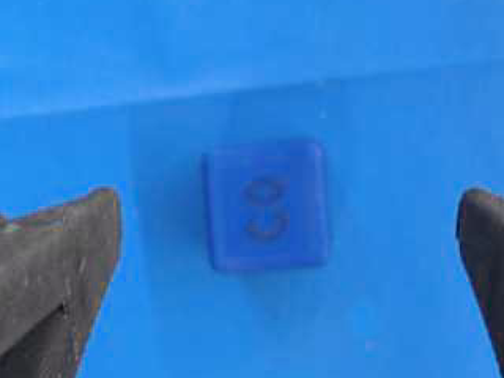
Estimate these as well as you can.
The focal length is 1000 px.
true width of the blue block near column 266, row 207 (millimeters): 40
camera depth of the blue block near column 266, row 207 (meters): 0.33
